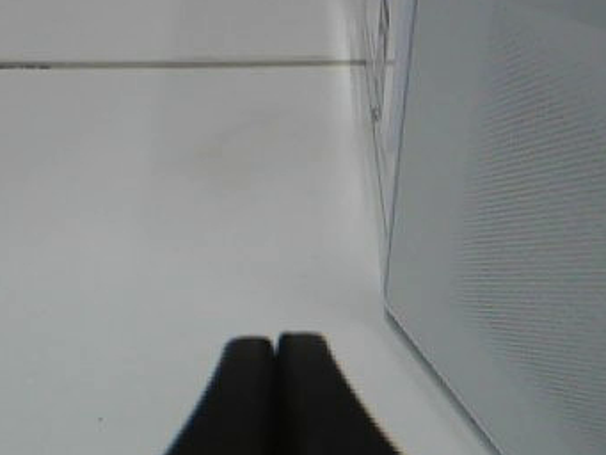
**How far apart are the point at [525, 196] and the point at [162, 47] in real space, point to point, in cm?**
39.0

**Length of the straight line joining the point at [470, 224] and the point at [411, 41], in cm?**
7.6

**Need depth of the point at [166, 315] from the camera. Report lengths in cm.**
45.9

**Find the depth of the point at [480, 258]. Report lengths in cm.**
35.4

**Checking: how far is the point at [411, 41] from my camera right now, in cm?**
34.3

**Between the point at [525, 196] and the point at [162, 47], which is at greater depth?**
point at [162, 47]

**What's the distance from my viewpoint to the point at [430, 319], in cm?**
41.0

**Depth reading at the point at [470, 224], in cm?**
35.2

